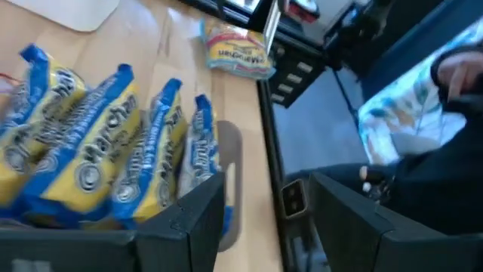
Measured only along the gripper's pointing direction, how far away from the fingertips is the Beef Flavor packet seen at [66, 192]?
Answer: About 33 mm
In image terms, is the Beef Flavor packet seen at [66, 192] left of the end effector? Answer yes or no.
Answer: Yes
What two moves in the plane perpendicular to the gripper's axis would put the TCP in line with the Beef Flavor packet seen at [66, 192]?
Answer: 120 mm to the left and 27 mm down
